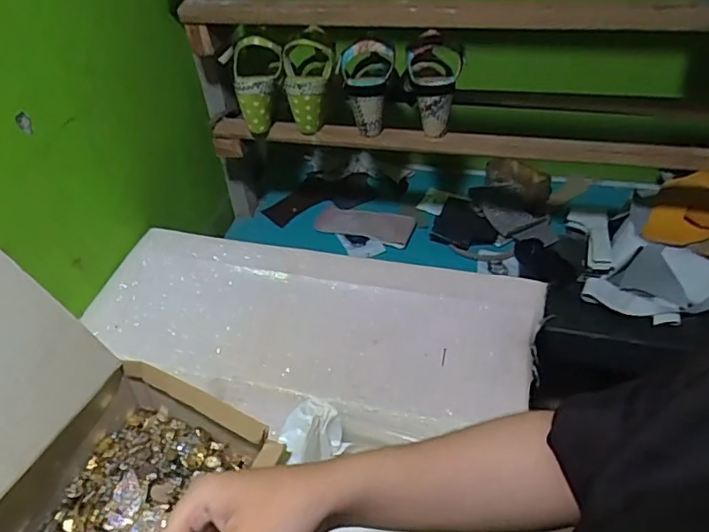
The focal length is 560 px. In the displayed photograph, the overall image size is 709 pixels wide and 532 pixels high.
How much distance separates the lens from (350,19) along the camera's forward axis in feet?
2.333

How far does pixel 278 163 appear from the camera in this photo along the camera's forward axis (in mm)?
1279

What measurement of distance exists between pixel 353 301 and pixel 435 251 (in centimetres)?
30.9

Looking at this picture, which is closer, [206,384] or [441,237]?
[206,384]

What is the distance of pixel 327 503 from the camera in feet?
1.082

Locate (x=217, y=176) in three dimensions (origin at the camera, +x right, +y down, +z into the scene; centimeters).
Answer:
(-25.2, -16.4, 101.8)

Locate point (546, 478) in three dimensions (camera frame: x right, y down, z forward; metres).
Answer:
(0.127, 0.142, 0.380)

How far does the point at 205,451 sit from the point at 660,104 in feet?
2.684

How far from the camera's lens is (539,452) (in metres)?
0.384

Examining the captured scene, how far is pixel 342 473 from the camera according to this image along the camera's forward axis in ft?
1.125

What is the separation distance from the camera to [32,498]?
52.8 centimetres

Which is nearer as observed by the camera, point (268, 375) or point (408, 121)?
point (268, 375)

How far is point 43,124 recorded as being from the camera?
63.0cm

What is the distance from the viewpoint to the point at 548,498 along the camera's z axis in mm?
380

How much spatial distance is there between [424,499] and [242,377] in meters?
0.392

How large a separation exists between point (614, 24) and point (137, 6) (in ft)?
2.031

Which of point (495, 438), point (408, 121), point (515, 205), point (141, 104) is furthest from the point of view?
point (515, 205)

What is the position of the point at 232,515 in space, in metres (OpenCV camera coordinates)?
(-0.069, 0.141, 0.313)

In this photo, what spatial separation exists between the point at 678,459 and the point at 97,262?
0.733 metres

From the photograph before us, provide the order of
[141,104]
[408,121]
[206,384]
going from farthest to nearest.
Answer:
[408,121] → [141,104] → [206,384]

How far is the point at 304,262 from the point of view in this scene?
2.666 feet

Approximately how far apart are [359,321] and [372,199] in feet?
1.413

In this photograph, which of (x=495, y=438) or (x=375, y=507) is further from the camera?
(x=495, y=438)
